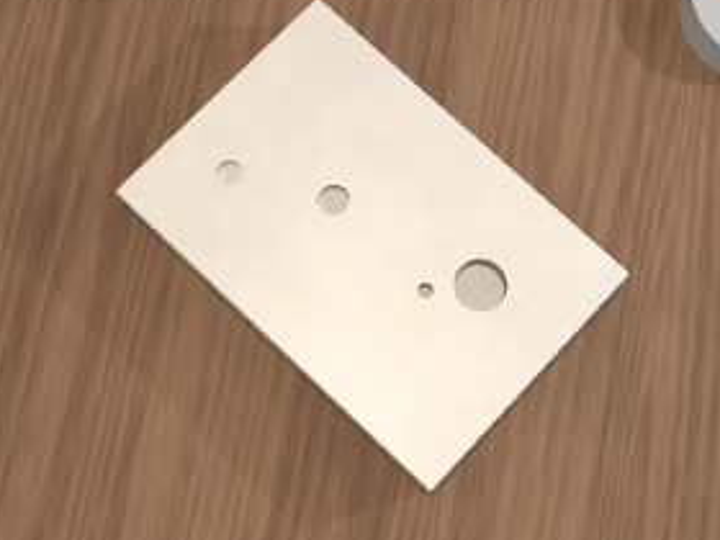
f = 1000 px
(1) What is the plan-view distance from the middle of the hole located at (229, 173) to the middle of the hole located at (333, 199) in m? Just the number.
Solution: 0.04
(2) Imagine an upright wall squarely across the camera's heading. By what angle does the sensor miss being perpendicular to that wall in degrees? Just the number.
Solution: 13
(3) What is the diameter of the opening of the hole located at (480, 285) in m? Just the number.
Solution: 0.02
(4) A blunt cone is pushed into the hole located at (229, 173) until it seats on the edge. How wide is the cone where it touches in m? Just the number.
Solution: 0.01
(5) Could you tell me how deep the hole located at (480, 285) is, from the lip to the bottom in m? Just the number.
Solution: 0.01
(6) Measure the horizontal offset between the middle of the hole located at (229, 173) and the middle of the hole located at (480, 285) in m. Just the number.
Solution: 0.11
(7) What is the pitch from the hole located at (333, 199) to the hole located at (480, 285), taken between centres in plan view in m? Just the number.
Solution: 0.07
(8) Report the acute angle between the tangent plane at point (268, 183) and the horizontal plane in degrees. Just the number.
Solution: 0
